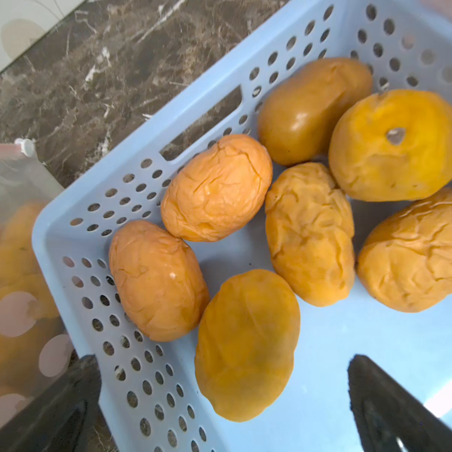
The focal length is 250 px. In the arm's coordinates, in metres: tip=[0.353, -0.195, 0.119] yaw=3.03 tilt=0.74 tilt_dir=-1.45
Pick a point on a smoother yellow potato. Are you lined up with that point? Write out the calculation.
Smoother yellow potato: pixel (249, 327)
Going straight down, the gripper lands at: (243, 343)
Error right in the image ≈ 0.003 m
Error up in the image ≈ 0.008 m
Image right, in the arm's axes = (cos(yaw), sin(yaw)) = (cos(3.03), sin(3.03)) = (-0.994, 0.111)
Image up, in the arm's axes = (-sin(yaw), cos(yaw)) = (-0.111, -0.994)
Move = error right * image right + error up * image up = 0.003 * (-0.994, 0.111) + 0.008 * (-0.111, -0.994) = (-0.004, -0.008) m
Target = tip + move = (0.353, -0.195) + (-0.004, -0.008) = (0.349, -0.203) m
Length of the move = sqrt((-0.004)^2 + (-0.008)^2) = 0.009 m
Lined up (within 0.02 m)? 0.009 < 0.02, so yes
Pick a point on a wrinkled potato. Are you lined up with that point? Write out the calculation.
Wrinkled potato: pixel (309, 220)
Going straight down, the gripper lands at: (243, 343)
Error right in the image ≈ 0.041 m
Error up in the image ≈ 0.065 m
Image right, in the arm's axes = (cos(yaw), sin(yaw)) = (cos(3.03), sin(3.03)) = (-0.994, 0.111)
Image up, in the arm's axes = (-sin(yaw), cos(yaw)) = (-0.111, -0.994)
Move = error right * image right + error up * image up = 0.041 * (-0.994, 0.111) + 0.065 * (-0.111, -0.994) = (-0.048, -0.060) m
Target = tip + move = (0.353, -0.195) + (-0.048, -0.060) = (0.305, -0.255) m
Length of the move = sqrt((-0.048)^2 + (-0.060)^2) = 0.077 m
Lined up (within 0.02 m)? 0.077 >= 0.02, so no
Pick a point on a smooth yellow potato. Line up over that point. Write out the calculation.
Smooth yellow potato: pixel (214, 196)
Going straight down, the gripper lands at: (243, 343)
Error right in the image ≈ -0.017 m
Error up in the image ≈ 0.082 m
Image right, in the arm's axes = (cos(yaw), sin(yaw)) = (cos(3.03), sin(3.03)) = (-0.994, 0.111)
Image up, in the arm's axes = (-sin(yaw), cos(yaw)) = (-0.111, -0.994)
Move = error right * image right + error up * image up = -0.017 * (-0.994, 0.111) + 0.082 * (-0.111, -0.994) = (0.008, -0.083) m
Target = tip + move = (0.353, -0.195) + (0.008, -0.083) = (0.361, -0.278) m
Length of the move = sqrt(0.008^2 + (-0.083)^2) = 0.083 m
Lined up to begin with (within 0.02 m)? 0.083 >= 0.02, so no
